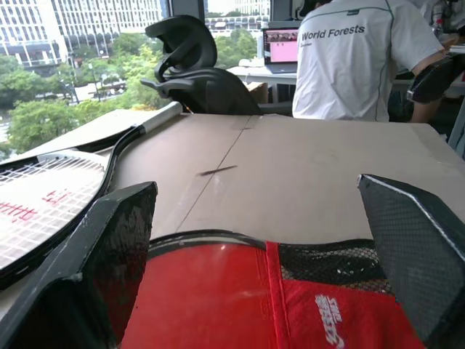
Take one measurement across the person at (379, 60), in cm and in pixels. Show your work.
Actual span ≈ 41.6 cm
Edge pixels: (297, 57), (435, 62)
Span in pixels = √((435 - 297)² + (62 - 57)²) = 138 px
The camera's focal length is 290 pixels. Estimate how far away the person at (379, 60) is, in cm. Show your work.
Distance = focal length × actual span / span in pixels = 290 × 41.6 / 138 = 87.4 cm
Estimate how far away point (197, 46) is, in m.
0.699
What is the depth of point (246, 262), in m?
0.259
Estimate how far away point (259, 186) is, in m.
0.393
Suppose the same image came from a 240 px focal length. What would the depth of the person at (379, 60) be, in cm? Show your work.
Distance = focal length × actual span / span in pixels = 240 × 41.6 / 138 = 72.3 cm
